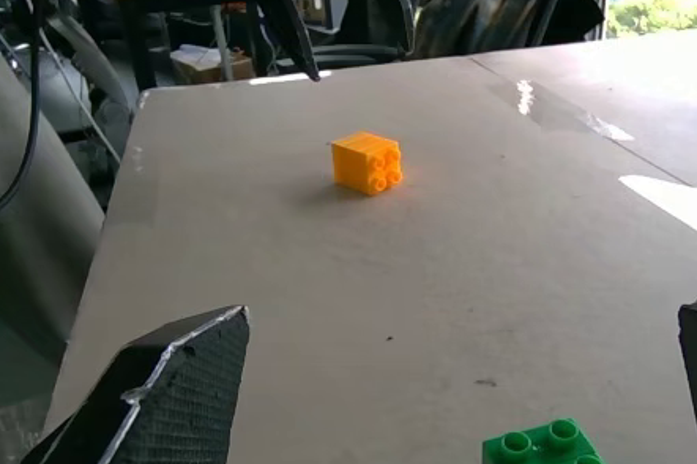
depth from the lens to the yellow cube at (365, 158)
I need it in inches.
16.6 inches.
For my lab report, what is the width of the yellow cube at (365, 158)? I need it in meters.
0.049 meters.
